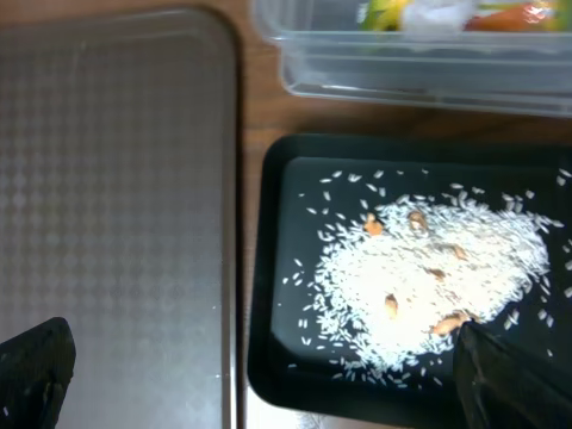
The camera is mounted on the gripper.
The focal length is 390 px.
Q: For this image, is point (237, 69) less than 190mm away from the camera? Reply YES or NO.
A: NO
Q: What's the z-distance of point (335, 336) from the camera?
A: 297mm
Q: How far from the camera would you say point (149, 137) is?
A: 317mm
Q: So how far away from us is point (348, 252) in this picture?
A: 297mm
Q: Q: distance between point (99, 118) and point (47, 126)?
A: 52mm
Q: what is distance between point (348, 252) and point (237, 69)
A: 170mm
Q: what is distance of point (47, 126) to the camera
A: 327mm
